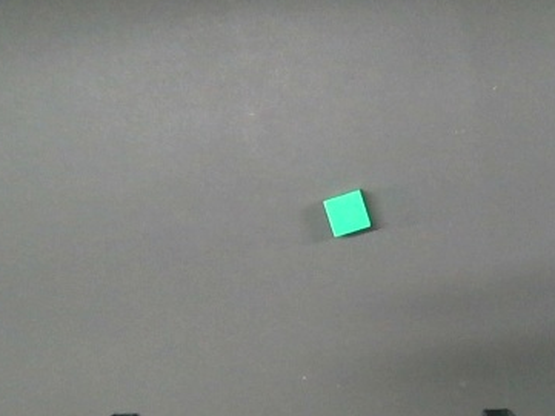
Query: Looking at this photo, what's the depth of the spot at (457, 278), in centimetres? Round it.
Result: 56
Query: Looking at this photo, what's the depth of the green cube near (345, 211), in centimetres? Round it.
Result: 55
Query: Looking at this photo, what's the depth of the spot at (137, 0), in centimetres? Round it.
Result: 59
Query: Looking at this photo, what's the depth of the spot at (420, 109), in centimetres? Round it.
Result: 56
